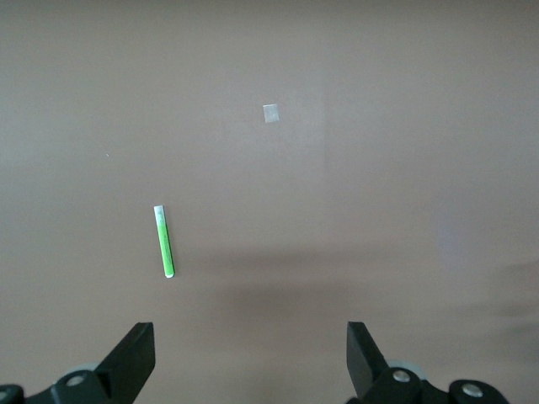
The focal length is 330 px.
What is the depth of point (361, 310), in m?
0.585
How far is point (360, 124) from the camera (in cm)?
55.7
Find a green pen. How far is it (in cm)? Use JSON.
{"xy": [160, 212], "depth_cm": 58.7}
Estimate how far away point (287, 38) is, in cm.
55.1
